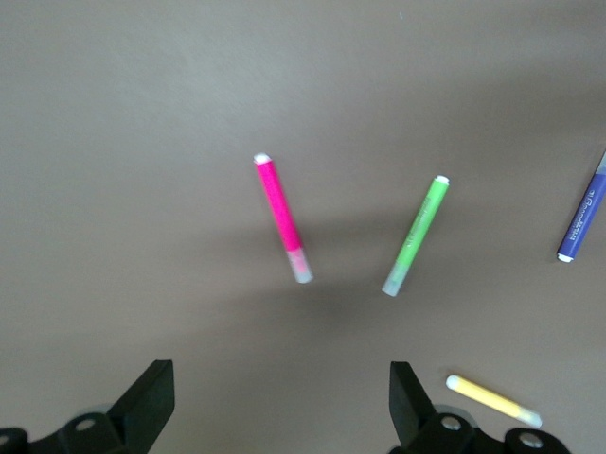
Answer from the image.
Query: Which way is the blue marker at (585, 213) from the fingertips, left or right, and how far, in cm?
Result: right 30.5 centimetres
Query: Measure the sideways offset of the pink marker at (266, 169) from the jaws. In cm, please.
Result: left 2.7 centimetres
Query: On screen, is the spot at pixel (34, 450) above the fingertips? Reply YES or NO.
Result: NO
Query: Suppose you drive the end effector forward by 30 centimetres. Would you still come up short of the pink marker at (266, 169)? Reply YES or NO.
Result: NO
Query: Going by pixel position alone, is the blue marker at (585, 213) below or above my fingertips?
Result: above
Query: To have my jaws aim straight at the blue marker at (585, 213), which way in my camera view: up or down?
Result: up
